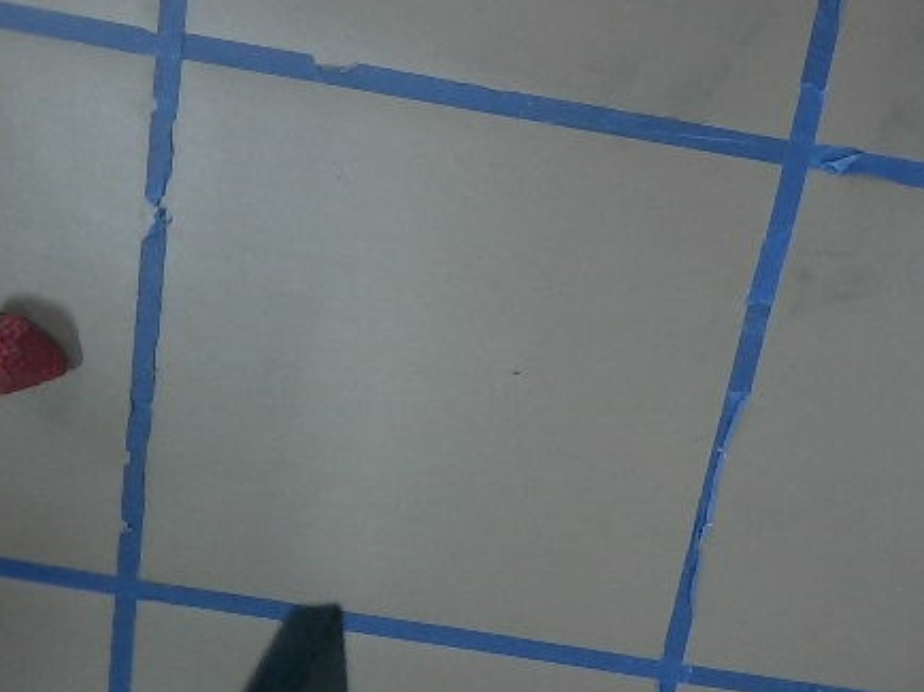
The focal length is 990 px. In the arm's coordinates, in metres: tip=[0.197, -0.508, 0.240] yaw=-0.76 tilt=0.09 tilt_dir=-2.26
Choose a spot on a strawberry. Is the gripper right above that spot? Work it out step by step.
Strawberry: at (5, 354)
Spot straight below the gripper: (597, 295)
Gap right in the image ≈ -0.227 m
Gap up in the image ≈ -0.013 m
Image right, in the arm's axes = (cos(yaw), sin(yaw)) = (cos(-0.76), sin(-0.76)) = (0.725, -0.689)
Image up, in the arm's axes = (-sin(yaw), cos(yaw)) = (0.689, 0.725)
Move = gap right × image right + gap up × image up = -0.227 × (0.725, -0.689) + (-0.013) × (0.689, 0.725) = (-0.174, 0.147) m
New position = tip + move = (0.197, -0.508) + (-0.174, 0.147) = (0.023, -0.361) m
Distance to move = √((-0.174)² + 0.147²) = 0.228 m
Lined up (within 0.02 m)? 0.228 ≥ 0.02, so no
